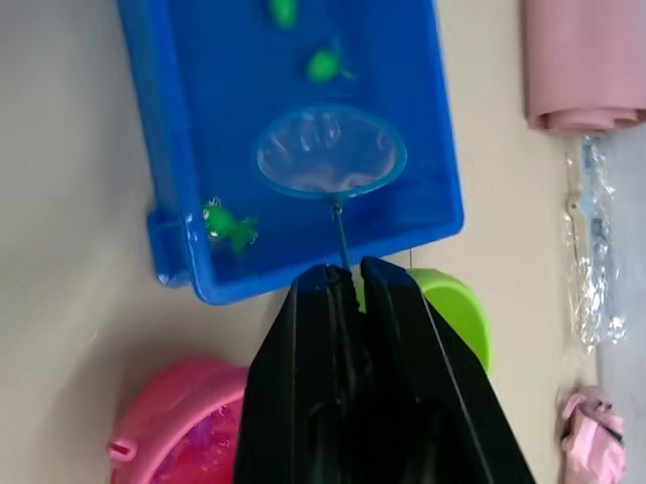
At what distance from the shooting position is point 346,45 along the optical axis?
285mm

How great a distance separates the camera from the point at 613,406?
568 mm

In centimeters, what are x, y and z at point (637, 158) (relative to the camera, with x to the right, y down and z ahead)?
(42.8, -10.8, 52.9)

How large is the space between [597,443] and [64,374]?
23.46 inches

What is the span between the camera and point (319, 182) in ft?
0.619

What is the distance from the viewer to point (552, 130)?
1.638 ft

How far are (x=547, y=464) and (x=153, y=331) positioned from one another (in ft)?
1.676

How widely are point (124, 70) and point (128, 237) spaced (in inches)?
3.79

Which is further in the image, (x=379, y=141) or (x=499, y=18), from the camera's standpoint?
(x=499, y=18)

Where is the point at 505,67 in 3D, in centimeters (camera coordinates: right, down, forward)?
(22.1, -20.8, 47.4)

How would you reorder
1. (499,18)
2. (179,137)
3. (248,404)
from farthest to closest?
(499,18)
(179,137)
(248,404)

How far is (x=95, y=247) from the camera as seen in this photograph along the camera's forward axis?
0.215m

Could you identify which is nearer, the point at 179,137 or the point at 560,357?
the point at 179,137

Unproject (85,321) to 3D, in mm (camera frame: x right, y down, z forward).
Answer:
(-128, 45, 211)

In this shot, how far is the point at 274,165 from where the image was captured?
0.633 feet

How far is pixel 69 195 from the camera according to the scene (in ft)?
0.686

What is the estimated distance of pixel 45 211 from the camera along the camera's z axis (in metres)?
0.203

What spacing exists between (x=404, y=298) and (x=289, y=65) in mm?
245

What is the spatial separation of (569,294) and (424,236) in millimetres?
384

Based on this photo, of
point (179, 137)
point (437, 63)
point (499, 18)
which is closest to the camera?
point (179, 137)

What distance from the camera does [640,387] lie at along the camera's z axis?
541mm

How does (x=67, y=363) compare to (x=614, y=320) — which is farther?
(x=614, y=320)
